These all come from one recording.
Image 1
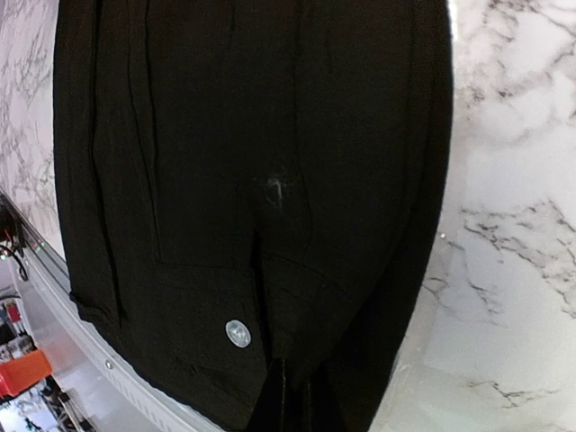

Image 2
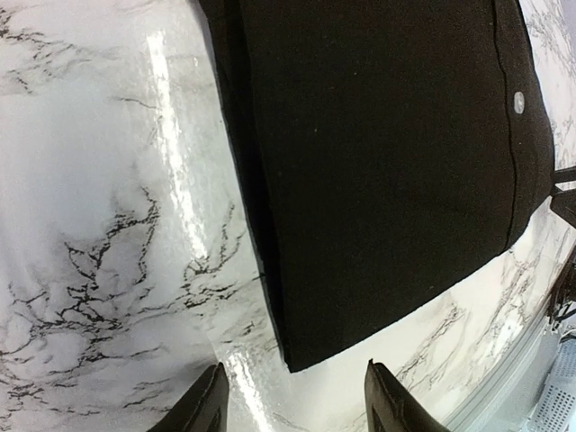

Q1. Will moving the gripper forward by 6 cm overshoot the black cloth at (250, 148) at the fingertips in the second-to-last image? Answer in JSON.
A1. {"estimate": true}

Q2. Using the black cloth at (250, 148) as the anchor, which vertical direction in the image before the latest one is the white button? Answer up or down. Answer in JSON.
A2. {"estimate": "down"}

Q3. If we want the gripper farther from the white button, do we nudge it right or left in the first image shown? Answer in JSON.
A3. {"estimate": "right"}

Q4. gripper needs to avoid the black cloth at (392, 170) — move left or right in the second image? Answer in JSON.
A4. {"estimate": "left"}

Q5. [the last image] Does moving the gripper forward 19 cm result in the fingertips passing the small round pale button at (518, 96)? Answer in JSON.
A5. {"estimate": true}

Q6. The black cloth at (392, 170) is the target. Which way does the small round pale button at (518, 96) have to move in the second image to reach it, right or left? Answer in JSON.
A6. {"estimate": "left"}

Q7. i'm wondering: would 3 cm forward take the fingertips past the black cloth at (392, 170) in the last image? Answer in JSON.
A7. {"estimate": false}

